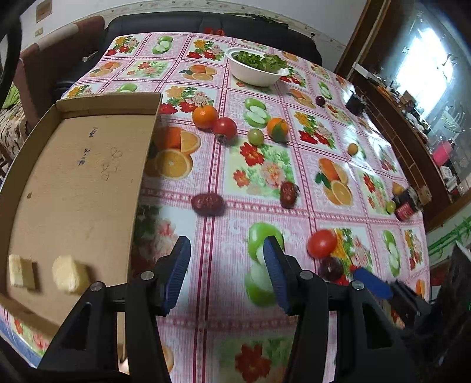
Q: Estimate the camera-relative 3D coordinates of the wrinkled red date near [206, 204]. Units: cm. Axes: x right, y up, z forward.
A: (-1.9, -1.0, 17.1)
